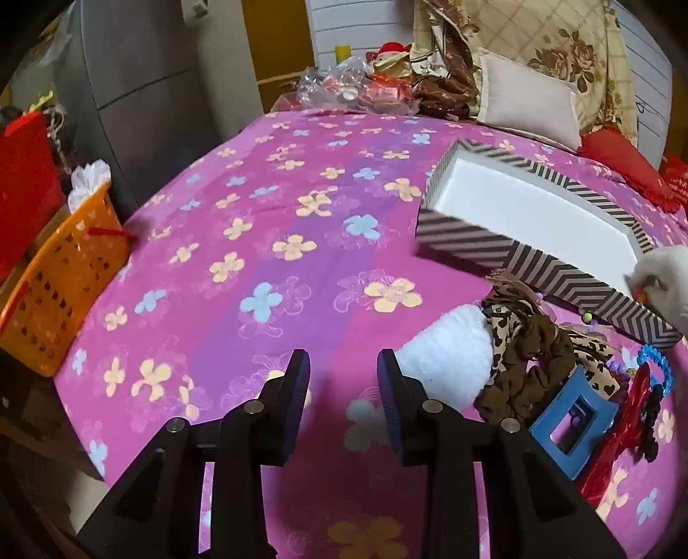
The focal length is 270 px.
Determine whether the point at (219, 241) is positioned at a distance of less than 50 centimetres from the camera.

Yes.

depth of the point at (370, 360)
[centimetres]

About 17.1 centimetres.

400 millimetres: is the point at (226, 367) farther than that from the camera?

No.

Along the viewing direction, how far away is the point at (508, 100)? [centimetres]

About 58.0 centimetres.

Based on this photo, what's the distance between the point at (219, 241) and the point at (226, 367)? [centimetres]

About 16.7 centimetres.

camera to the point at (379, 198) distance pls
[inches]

About 11.7 inches.

